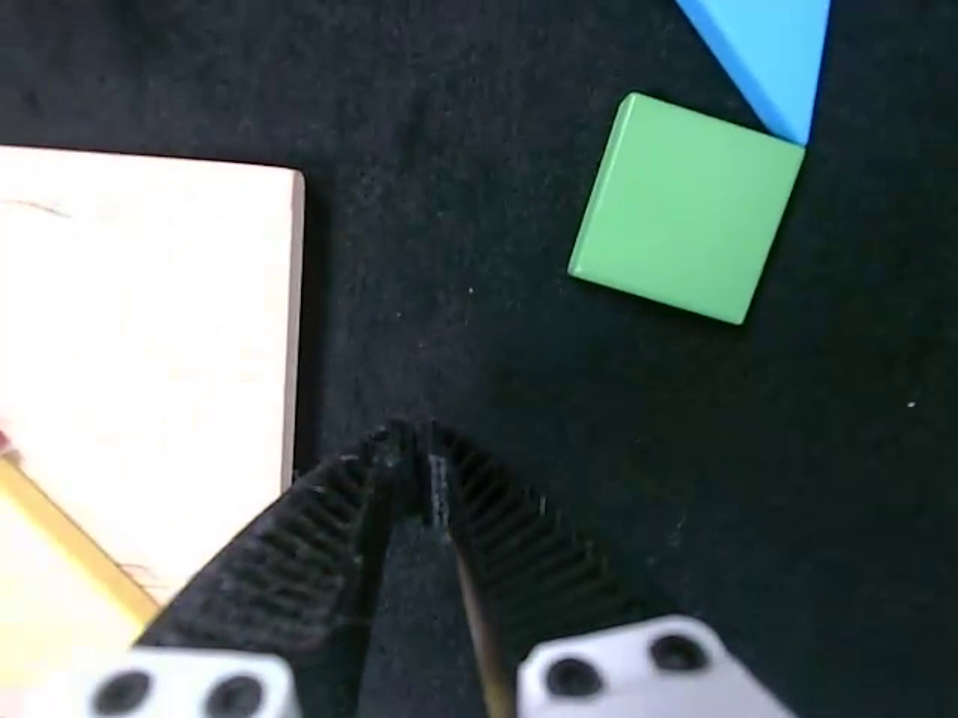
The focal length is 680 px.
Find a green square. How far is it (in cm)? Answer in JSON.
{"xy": [693, 187], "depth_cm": 12.9}
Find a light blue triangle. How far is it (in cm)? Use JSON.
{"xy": [767, 44], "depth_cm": 12.5}
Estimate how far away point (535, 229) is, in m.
0.14
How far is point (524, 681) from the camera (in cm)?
7.4
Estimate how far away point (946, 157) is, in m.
0.14
